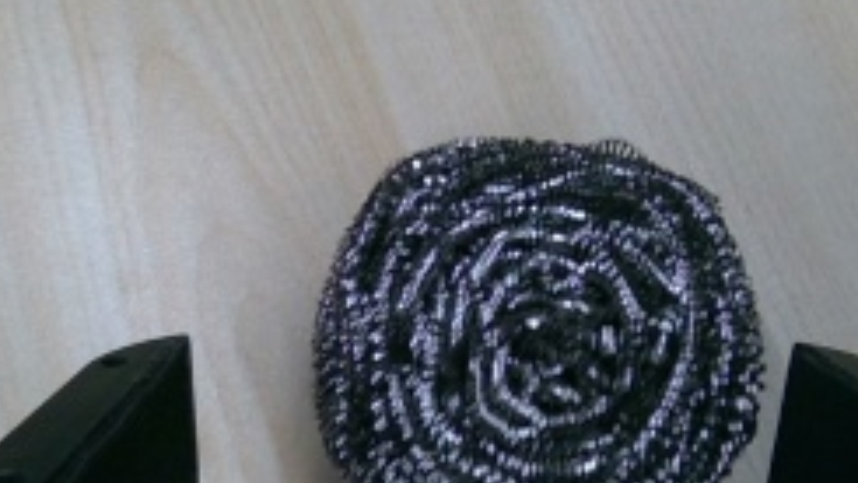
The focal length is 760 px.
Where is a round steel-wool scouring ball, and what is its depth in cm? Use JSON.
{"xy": [537, 348], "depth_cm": 8.9}
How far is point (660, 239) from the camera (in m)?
0.091
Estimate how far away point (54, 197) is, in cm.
13.8
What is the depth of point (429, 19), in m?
0.138
